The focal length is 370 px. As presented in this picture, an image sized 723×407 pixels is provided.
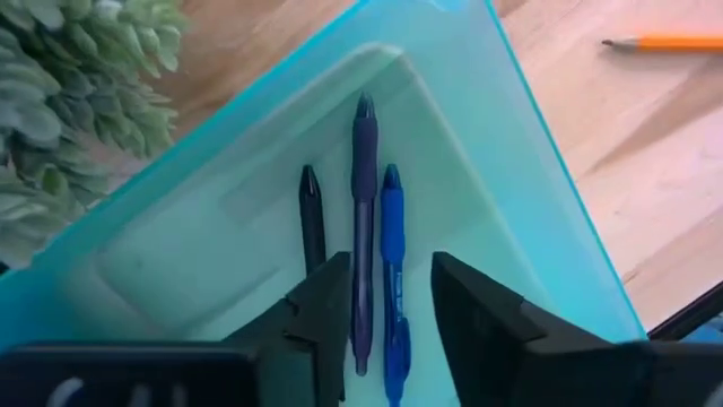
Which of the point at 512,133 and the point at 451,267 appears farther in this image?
the point at 512,133

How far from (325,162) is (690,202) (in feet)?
0.68

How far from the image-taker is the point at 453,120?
0.560 feet

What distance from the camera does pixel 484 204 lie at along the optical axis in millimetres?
186

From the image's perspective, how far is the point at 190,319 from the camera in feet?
0.59

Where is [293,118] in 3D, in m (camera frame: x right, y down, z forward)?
(-0.031, -0.039, 0.160)

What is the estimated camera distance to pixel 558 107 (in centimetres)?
17.6

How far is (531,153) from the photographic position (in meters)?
0.18

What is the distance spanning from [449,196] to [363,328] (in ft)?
0.26

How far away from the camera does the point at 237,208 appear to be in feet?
0.55

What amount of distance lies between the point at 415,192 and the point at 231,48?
102mm

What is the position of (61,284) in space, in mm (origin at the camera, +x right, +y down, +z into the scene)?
(-139, 36, 166)

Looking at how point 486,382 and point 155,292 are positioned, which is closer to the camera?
point 486,382

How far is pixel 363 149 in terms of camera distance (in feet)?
0.53

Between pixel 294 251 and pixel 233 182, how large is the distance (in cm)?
4.3

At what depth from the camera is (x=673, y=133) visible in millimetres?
189
